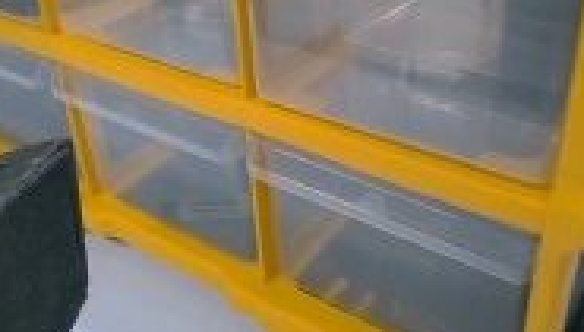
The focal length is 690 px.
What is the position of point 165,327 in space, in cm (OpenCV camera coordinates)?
(-5.9, 7.5, 33.1)

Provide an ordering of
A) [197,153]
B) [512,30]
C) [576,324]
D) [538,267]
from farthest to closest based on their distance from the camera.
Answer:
[197,153], [576,324], [538,267], [512,30]

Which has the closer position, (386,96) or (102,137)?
(386,96)

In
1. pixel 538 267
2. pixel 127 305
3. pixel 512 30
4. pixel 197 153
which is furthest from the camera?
pixel 127 305

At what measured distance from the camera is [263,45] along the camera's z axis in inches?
9.70

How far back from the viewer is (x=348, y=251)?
28.0cm

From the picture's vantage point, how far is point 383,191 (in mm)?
236

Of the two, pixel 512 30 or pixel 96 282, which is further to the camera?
pixel 96 282

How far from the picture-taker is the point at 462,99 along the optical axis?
206 mm

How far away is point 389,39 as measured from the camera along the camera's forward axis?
213mm

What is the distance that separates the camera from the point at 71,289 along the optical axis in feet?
0.312

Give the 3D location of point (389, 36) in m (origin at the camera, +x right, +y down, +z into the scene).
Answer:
(0.031, -0.041, 0.212)

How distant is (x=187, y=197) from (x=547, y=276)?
0.598 feet

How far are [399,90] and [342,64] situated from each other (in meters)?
0.022

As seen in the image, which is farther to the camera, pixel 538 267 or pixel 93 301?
pixel 93 301

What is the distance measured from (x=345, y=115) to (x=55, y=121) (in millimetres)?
202

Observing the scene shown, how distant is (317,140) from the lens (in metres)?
0.246

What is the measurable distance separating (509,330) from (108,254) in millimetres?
219

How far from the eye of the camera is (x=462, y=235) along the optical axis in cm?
22.1

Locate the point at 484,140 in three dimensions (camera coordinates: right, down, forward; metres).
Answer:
(0.059, -0.008, 0.207)

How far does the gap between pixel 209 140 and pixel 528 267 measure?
0.133m

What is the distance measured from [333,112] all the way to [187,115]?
7.3cm

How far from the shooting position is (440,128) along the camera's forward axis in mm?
216
